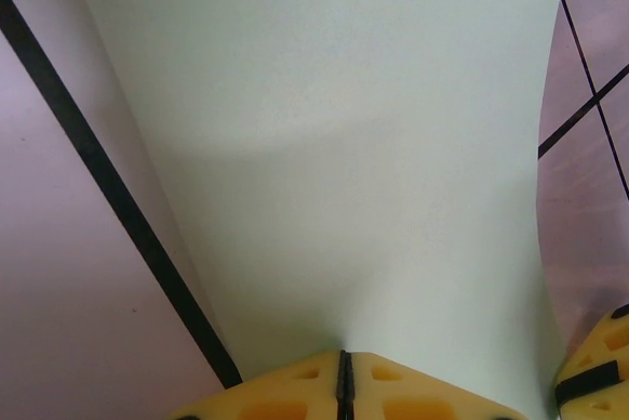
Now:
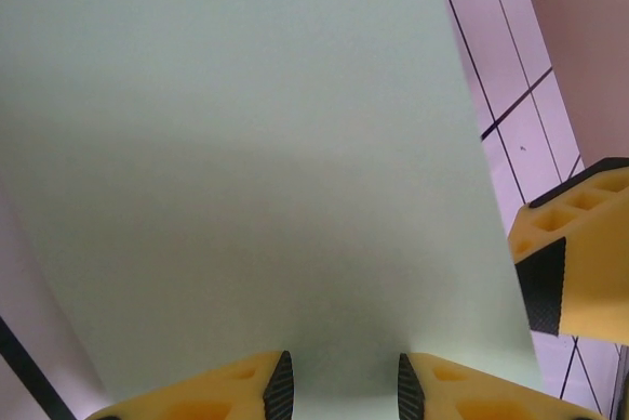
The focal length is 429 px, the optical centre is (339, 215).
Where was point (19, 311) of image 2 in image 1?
[143, 178]
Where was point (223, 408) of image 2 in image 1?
on the gripper
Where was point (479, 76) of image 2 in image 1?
out of view
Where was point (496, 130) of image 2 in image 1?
out of view
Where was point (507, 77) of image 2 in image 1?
out of view
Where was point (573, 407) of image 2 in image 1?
on the gripper
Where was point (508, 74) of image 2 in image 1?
out of view
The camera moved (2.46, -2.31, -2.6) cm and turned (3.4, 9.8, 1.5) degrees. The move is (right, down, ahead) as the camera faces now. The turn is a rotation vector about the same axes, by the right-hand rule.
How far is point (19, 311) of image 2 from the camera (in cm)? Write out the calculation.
Match in image 1: (143, 178)
Lens distortion: small
With the camera's turn undone = (143, 178) rotated by (-3.4, -9.8, -1.5) degrees = (46, 208)
Shift in y = 208 - 311 = -103 px
Pixels from centre = 208 - 215 = -7 px
Depth = (focal length * move down - pixels from centre * move ahead) / shift = (429 * (-2.31) - (-7) * (-2.6)) / (-103) = (-990.99 - 18.2) / (-103) = -1009.19 / (-103) = 9.8 cm
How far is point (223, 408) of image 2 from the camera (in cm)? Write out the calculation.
Match in image 1: it moves with the camera, so can't triangulate
Depth by eye: about 6.9 cm
